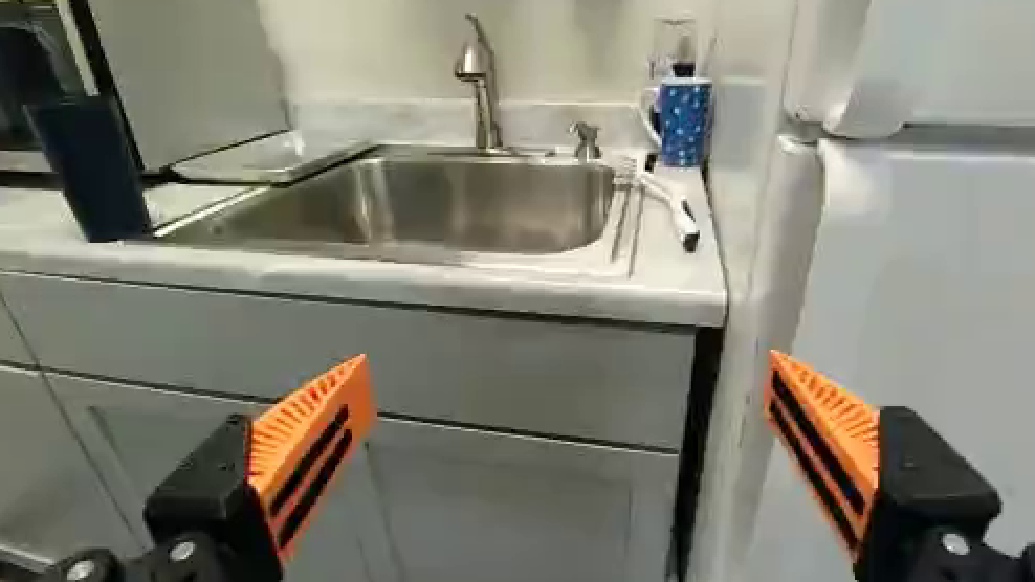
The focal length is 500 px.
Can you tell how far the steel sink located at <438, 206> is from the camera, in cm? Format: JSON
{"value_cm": 100.0}
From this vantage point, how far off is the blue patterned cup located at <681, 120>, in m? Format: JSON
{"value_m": 0.820}
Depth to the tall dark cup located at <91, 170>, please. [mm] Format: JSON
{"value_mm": 592}
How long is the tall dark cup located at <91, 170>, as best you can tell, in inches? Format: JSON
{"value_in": 7.1}
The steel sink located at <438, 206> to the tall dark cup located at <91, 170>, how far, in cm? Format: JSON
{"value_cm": 51.6}
